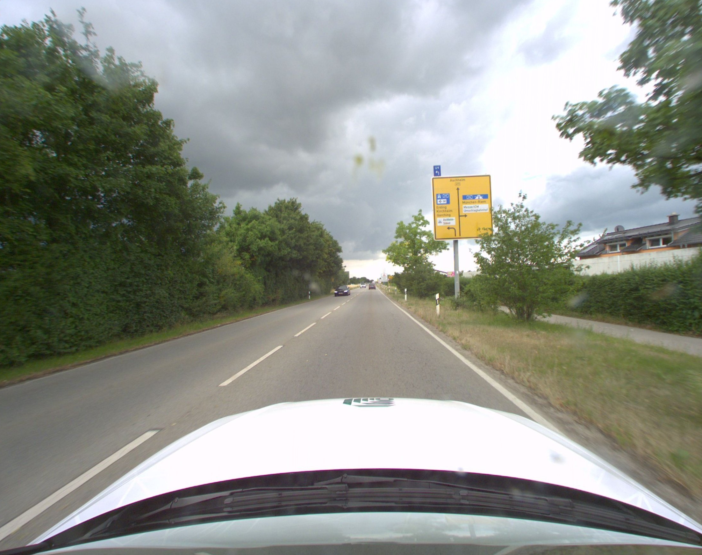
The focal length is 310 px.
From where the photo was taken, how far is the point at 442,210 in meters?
17.4

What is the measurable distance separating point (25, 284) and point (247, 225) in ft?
51.3

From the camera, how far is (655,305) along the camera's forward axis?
963cm

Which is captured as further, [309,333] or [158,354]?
[309,333]

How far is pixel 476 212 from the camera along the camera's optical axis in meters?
17.2

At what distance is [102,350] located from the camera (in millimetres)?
8673

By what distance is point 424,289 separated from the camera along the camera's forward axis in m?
25.0

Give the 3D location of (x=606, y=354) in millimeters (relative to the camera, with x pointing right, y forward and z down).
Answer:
(4505, 5230, 1345)

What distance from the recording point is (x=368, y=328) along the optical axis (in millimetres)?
10163

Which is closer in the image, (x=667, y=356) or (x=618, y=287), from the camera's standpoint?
(x=667, y=356)

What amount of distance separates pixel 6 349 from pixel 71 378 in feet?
7.31

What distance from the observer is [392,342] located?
7791mm

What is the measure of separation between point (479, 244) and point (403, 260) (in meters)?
16.7

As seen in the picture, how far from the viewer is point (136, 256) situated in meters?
10.3

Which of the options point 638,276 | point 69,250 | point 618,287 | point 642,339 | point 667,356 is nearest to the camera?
point 667,356

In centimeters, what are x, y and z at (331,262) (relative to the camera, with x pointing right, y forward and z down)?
(-290, 4862, -232)

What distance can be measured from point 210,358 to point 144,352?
2901 millimetres

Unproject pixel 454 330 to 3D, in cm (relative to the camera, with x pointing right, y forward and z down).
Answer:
(294, 857, 146)

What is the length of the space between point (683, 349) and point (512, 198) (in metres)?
4.86

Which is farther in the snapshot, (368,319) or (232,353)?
(368,319)

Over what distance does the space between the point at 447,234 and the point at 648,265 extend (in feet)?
28.9

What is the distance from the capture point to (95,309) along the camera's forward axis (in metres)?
9.14

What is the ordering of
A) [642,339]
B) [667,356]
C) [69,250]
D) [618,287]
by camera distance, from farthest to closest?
[618,287] > [69,250] > [642,339] > [667,356]
